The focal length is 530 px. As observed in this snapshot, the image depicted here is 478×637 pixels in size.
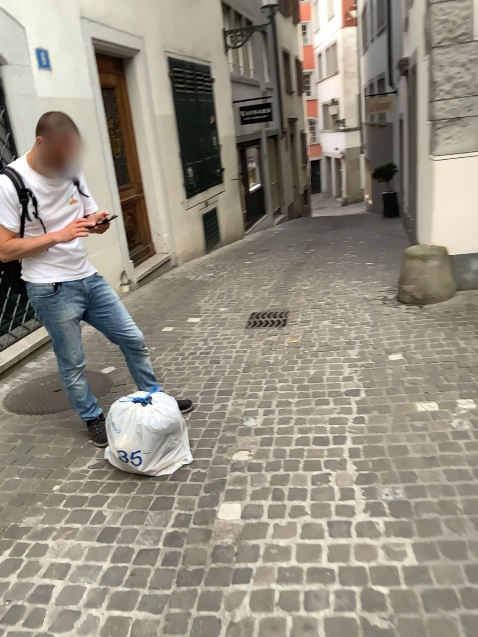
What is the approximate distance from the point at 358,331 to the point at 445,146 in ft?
5.73

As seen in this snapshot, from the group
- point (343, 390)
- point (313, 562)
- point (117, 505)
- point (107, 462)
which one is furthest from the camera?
point (343, 390)

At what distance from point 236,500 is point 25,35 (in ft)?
13.7

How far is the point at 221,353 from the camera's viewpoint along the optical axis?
408 centimetres

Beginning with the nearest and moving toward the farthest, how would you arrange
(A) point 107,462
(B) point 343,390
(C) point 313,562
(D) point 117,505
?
(C) point 313,562
(D) point 117,505
(A) point 107,462
(B) point 343,390

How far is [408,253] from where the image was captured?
459cm

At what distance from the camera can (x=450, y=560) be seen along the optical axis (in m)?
1.84

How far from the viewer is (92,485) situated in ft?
8.37

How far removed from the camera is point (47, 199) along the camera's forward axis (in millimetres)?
2523

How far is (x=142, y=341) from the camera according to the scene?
2.97m

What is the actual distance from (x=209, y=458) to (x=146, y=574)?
779 millimetres

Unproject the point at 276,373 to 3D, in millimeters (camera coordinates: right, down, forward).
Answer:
(248, 386, 3598)

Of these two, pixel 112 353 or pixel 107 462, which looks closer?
pixel 107 462

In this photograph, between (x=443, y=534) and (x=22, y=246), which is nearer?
(x=443, y=534)

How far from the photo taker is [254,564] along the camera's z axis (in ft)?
6.40

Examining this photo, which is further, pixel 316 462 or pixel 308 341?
pixel 308 341

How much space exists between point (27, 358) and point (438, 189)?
3.69 m

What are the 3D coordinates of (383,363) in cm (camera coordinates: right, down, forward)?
(95, 31, 350)

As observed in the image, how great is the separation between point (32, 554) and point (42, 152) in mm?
1720

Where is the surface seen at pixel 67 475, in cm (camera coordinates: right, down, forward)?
(-87, 80, 266)

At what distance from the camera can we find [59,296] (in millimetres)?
2621

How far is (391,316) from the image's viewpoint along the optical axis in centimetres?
439

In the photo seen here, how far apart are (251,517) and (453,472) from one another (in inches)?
35.3
